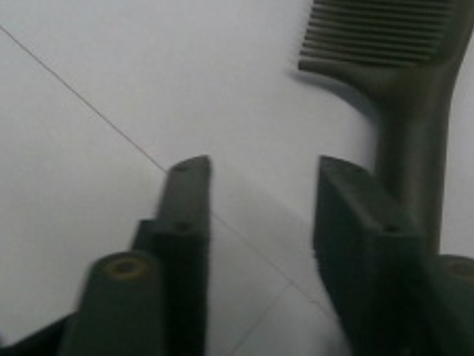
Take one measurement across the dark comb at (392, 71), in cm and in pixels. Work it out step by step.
Actual span ≈ 4.4 cm
Endpoints: (300, 55), (450, 82)
Span in pixels = √((450 − 300)² + (82 − 55)²) = 152 px
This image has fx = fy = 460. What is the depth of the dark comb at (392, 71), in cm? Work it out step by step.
Distance = focal length × actual span / span in pixels = 460 × 4.4 / 152 = 13.3 cm
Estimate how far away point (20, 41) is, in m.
0.155
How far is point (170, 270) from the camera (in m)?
0.076
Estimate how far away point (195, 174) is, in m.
0.098
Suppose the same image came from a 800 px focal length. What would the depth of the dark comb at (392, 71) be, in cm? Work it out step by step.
Distance = focal length × actual span / span in pixels = 800 × 4.4 / 152 = 23.2 cm
